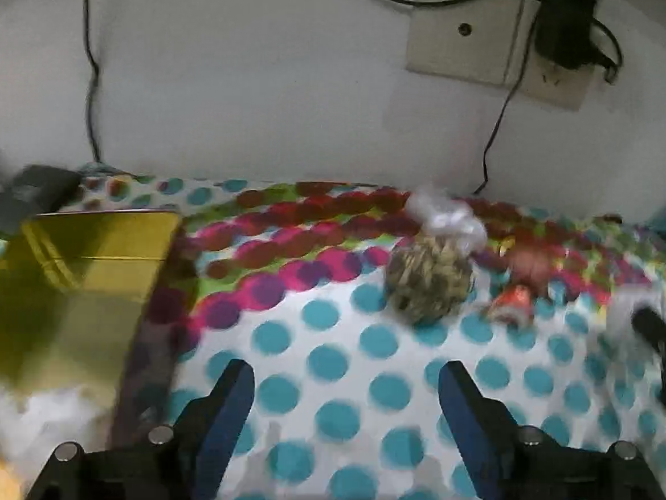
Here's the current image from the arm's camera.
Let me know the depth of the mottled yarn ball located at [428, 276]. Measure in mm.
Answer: Somewhere near 192 millimetres.
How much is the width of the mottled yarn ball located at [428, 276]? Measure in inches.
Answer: roughly 2.0 inches
